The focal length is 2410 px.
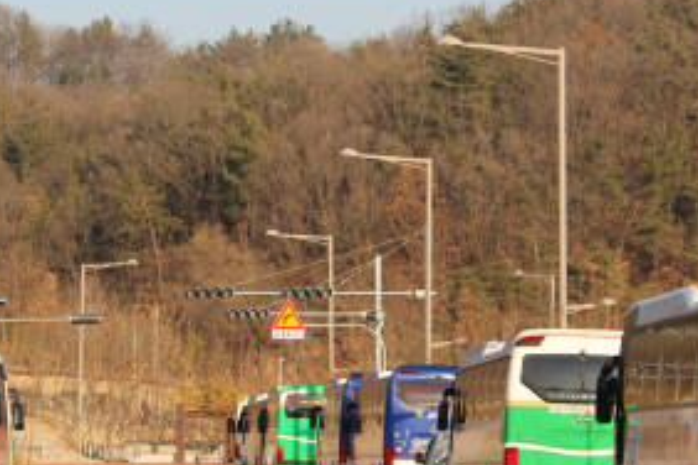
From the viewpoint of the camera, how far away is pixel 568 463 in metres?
37.4

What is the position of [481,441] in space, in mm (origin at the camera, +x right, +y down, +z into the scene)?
(2235, 3531, 40572)

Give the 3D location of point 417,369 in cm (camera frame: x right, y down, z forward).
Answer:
(164, 331, 5788)

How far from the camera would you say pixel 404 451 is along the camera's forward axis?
5770cm

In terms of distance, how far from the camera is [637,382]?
30.6 meters

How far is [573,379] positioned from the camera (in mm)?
37343

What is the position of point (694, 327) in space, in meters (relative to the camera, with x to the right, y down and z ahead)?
(3.94, 1.09, 27.42)

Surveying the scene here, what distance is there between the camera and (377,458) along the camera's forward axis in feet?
196

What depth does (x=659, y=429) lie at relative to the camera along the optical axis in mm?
28974

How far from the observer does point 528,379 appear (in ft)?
123

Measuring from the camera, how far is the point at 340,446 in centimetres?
6751

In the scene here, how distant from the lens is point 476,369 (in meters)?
42.0
